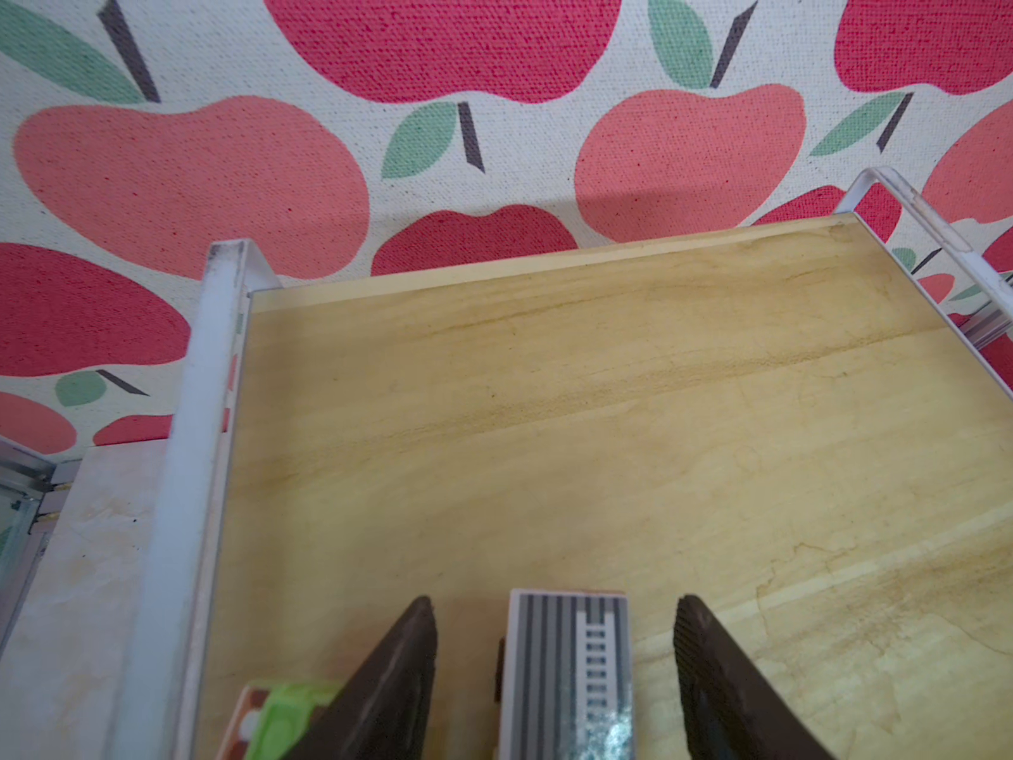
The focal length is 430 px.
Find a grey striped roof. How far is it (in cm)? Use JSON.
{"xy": [572, 665], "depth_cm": 8.0}
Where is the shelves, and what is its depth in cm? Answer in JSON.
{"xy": [618, 394], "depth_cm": 15.6}
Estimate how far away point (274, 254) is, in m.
0.32
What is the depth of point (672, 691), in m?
0.11
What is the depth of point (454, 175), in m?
0.30
